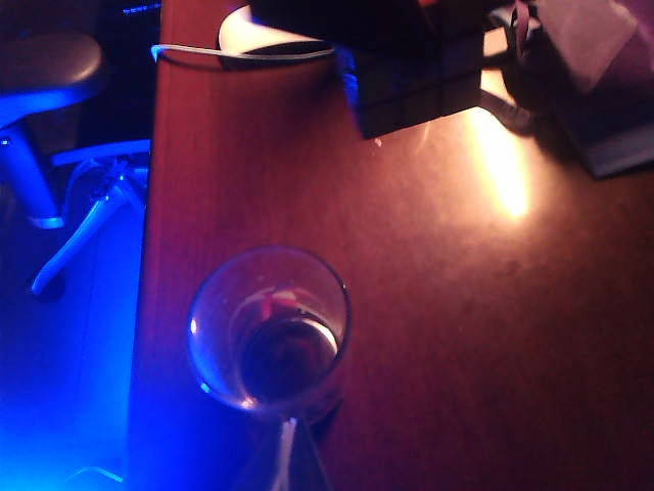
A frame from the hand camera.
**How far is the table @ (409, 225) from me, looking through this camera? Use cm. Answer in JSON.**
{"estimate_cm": 34.4}

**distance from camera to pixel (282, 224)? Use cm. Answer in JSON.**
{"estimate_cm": 35.0}

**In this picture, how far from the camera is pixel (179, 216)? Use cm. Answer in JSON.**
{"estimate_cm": 35.8}

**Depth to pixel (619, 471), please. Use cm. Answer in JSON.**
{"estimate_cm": 26.2}

